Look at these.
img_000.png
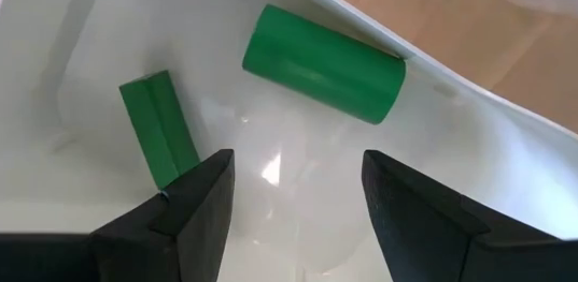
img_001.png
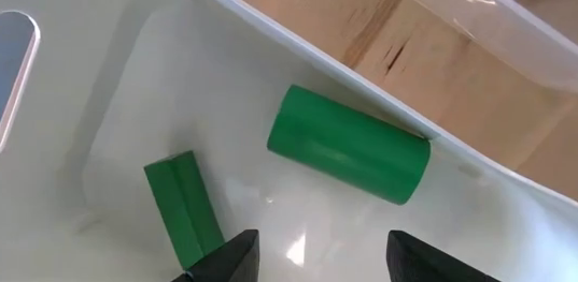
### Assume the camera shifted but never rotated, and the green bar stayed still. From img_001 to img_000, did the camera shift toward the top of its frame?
no

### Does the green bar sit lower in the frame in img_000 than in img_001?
no

